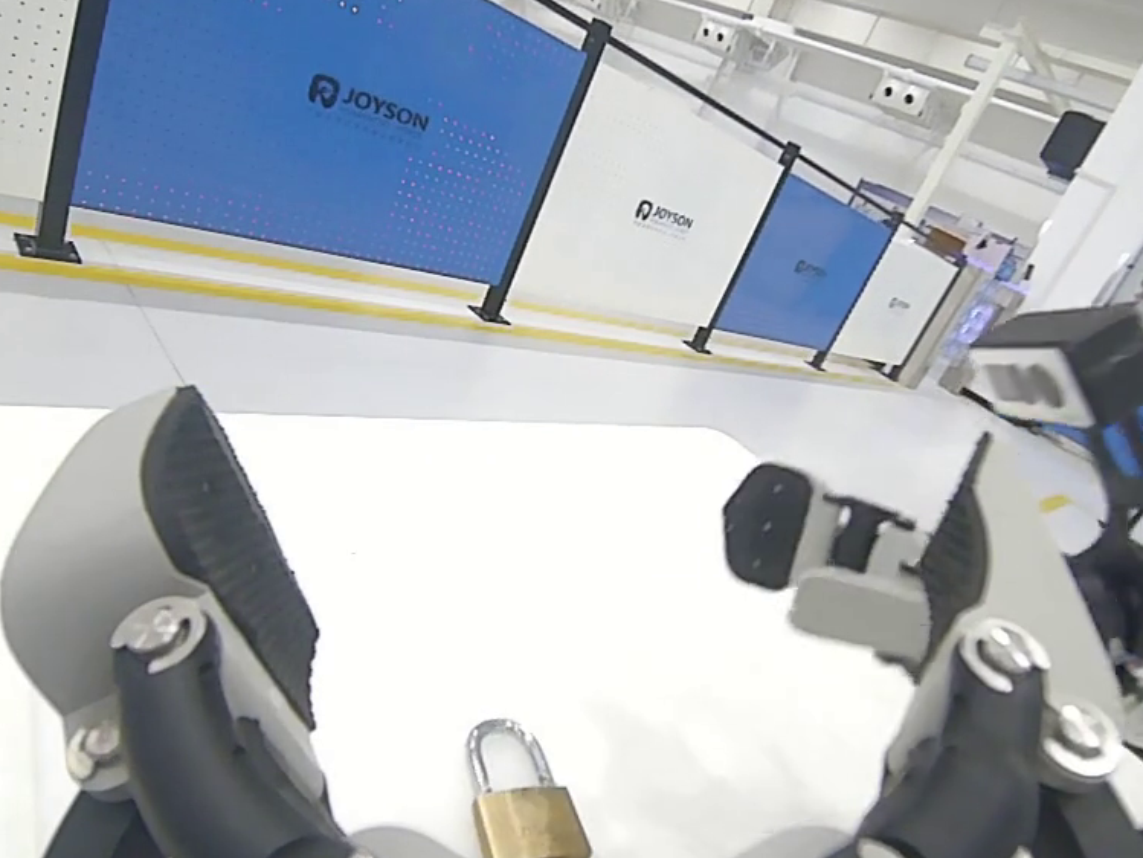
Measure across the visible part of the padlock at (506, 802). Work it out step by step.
Actual size ≈ 3.7 cm
Edge pixels: (473, 816), (556, 783)
Size in the image = √((556 - 473)² + (816 - 783)²) = 89 px
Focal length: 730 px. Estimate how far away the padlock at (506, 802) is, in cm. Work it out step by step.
Depth = focal length · actual size / size in the image = 730 · 3.7 / 89 = 30.3 cm
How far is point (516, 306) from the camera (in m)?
3.096
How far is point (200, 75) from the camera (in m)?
1.849
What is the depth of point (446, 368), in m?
2.243
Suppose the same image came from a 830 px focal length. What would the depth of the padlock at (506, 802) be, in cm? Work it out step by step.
Depth = focal length · actual size / size in the image = 830 · 3.7 / 89 = 34.5 cm
